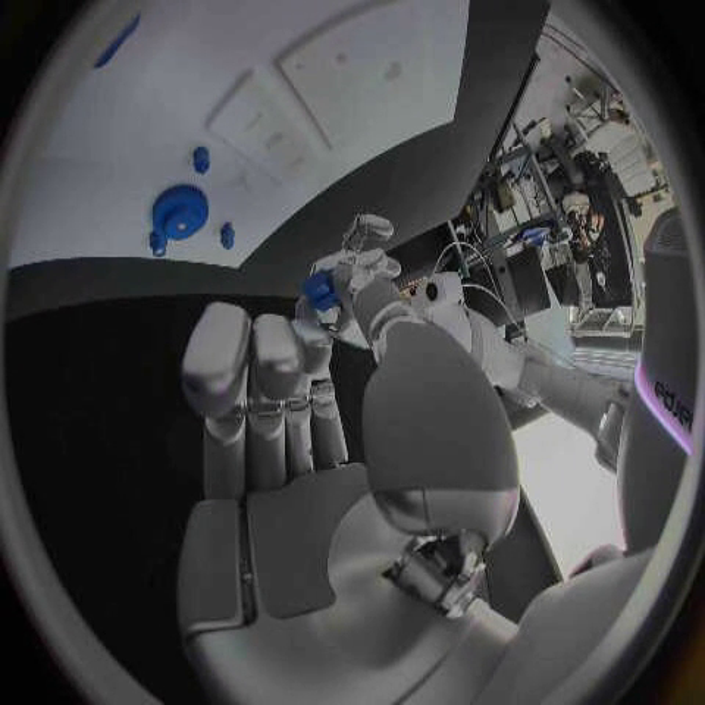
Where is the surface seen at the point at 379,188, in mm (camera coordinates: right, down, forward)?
(53, -220, 290)

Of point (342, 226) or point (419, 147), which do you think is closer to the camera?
point (419, 147)

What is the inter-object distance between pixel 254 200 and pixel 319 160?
0.279 ft

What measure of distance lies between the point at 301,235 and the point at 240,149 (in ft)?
0.704

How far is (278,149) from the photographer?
0.467 ft

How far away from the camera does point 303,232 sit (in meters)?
0.327

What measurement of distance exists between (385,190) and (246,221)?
232 mm

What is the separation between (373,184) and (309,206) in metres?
0.108

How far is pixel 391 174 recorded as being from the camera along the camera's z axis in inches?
10.17

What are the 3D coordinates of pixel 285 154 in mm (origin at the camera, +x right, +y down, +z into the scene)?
(-62, -156, 153)

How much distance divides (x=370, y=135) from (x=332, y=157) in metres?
0.049

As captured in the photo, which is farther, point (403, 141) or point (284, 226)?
point (284, 226)

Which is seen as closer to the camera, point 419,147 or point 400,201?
point 419,147

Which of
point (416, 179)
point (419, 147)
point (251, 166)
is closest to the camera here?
point (251, 166)

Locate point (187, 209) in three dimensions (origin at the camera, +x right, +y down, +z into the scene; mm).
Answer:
(-155, -109, 133)

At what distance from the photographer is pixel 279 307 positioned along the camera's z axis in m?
1.003

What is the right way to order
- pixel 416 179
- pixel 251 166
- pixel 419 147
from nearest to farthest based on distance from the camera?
pixel 251 166 < pixel 419 147 < pixel 416 179

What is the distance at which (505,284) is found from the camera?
82.6 centimetres

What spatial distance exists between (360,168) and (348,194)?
5.3cm

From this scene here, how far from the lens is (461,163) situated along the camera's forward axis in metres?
0.265

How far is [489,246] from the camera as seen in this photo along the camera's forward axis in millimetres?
832

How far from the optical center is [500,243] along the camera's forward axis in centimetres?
79.4

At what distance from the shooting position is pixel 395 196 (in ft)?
1.071
